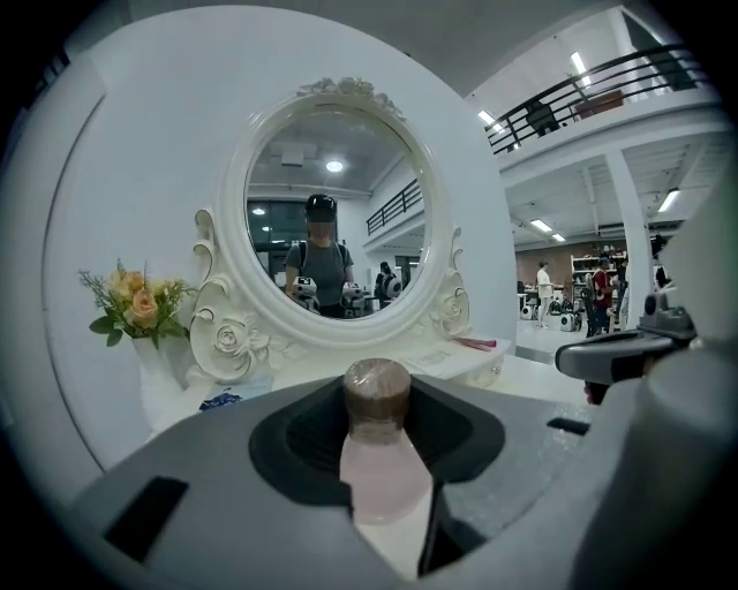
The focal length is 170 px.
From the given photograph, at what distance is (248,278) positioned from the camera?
0.253 m

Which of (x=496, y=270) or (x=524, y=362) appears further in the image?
(x=496, y=270)

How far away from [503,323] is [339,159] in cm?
494.3

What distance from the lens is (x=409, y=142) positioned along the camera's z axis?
1.279ft

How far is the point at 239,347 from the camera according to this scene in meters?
0.244

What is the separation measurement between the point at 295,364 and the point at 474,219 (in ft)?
2.174

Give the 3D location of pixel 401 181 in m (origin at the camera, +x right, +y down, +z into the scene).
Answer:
(0.769, -2.746, 3.797)

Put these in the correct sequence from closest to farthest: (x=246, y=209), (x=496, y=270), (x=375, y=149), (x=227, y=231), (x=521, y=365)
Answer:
1. (x=227, y=231)
2. (x=246, y=209)
3. (x=521, y=365)
4. (x=496, y=270)
5. (x=375, y=149)

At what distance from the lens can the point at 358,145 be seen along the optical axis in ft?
11.146

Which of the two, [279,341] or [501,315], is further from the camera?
[501,315]

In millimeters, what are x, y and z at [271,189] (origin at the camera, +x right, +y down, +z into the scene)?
(-2598, -2740, 3822)

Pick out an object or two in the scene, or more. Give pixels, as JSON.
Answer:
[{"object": "small container", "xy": [386, 473]}]

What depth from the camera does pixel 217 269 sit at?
0.769 ft

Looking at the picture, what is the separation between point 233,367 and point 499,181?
1190 mm

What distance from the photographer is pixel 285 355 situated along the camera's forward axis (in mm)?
289

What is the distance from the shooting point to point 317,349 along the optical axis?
311 millimetres

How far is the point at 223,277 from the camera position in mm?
238

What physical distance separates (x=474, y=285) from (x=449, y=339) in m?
0.205
